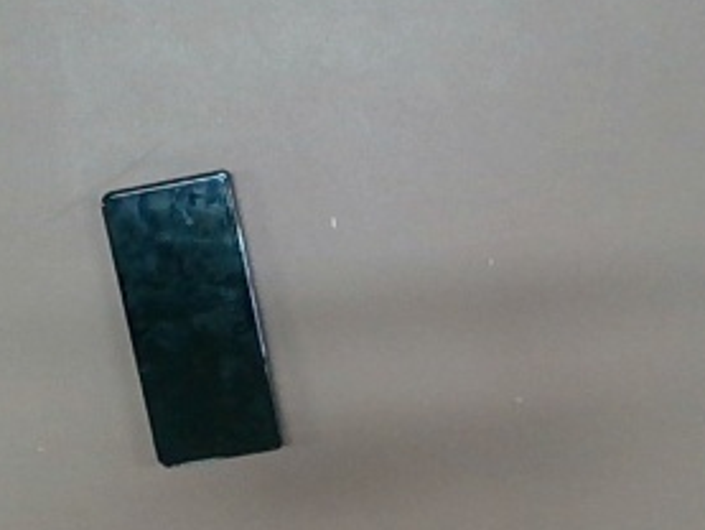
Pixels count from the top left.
[request] will need to grip the phone located at (174,230), how wide is it
[reply] 7.0 centimetres
[request] Need depth of the phone located at (174,230) from the camera.
[reply] 53.3 centimetres
